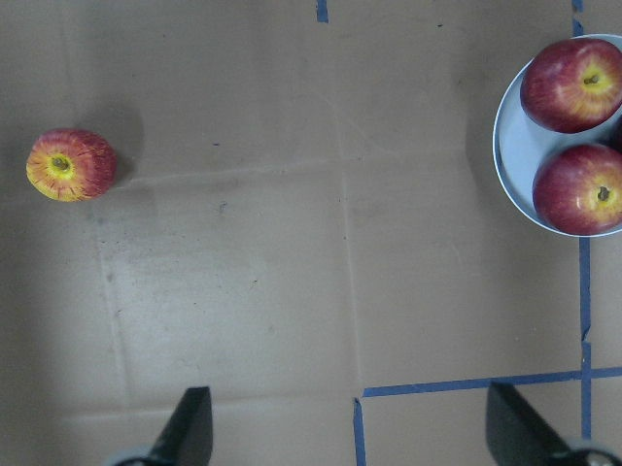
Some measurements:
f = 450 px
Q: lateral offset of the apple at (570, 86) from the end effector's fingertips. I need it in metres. 0.191 m right
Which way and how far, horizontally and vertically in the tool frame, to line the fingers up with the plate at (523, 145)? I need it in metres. 0.185 m right, then 0.114 m up
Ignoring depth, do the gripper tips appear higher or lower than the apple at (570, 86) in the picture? lower
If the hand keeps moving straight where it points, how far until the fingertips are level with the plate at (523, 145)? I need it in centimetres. 28.2 cm
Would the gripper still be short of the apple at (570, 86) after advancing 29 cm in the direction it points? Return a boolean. false
